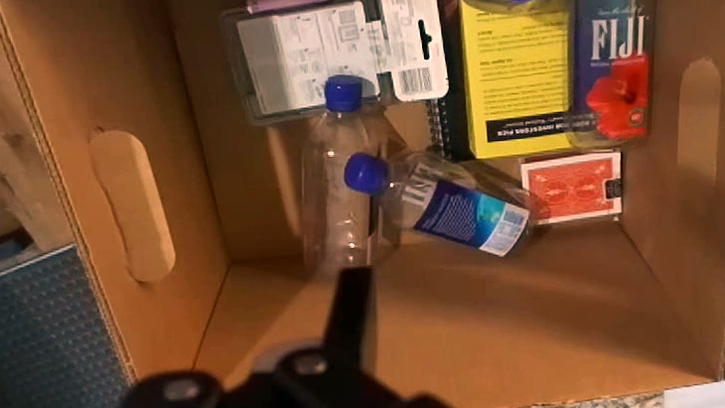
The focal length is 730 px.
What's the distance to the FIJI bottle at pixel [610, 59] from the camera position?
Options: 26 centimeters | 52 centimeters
52 centimeters
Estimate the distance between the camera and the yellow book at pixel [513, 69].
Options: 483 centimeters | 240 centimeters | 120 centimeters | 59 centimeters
59 centimeters
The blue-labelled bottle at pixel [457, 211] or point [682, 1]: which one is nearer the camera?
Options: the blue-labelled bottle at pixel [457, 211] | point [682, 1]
point [682, 1]
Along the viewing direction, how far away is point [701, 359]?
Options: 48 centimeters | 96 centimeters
48 centimeters
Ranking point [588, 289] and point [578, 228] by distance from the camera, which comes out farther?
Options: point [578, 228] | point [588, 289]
point [578, 228]
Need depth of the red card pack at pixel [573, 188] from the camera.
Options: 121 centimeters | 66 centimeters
66 centimeters
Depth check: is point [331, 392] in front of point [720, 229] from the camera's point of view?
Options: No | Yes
Yes
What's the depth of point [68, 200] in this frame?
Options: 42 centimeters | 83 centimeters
42 centimeters
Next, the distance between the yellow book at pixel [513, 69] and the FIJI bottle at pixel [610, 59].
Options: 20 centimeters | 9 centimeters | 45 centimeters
9 centimeters
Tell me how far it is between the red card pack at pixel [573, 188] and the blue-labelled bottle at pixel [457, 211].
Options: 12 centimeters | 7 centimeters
12 centimeters
